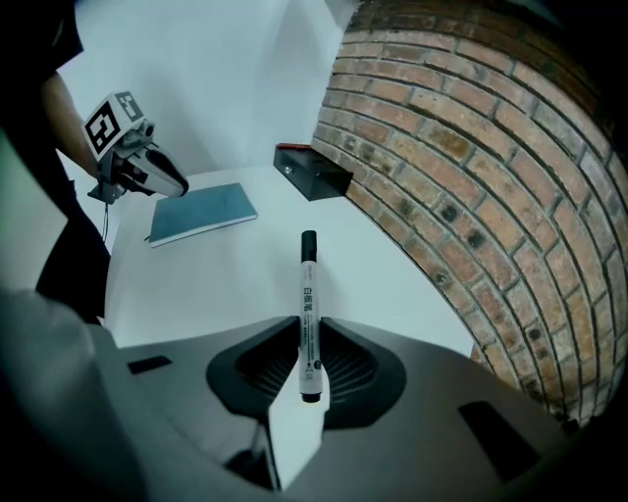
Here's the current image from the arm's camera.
Prompt: How far from the camera would you say the pen near (307, 295) is? Measure in centimeters.
Response: 11.9 centimeters

Prompt: Tell me the depth offset from pixel (408, 322) to pixel (371, 165). Measure in centimeters.
Response: 12.6 centimeters

Prompt: Camera distance of pixel (410, 318)? Measure in centimeters.
Response: 23.4 centimeters

Prompt: Tell me the distance from the camera to pixel (216, 316). Measure in centimeters.
Response: 17.0 centimeters

Prompt: Would you say pixel (280, 119) sits under 30 centimeters away from the camera? Reply YES or NO.
Response: NO

Prompt: How far does the camera sit from pixel (430, 221)? Measure in centimeters.
Response: 28.2 centimeters

